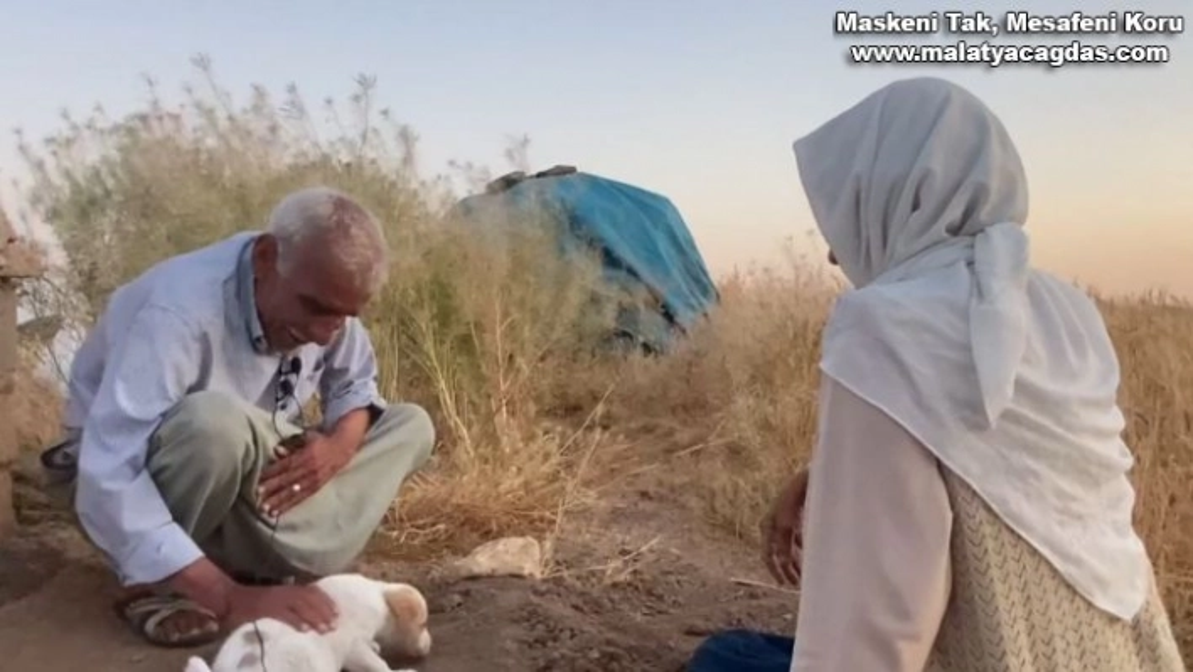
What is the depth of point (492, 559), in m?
4.051
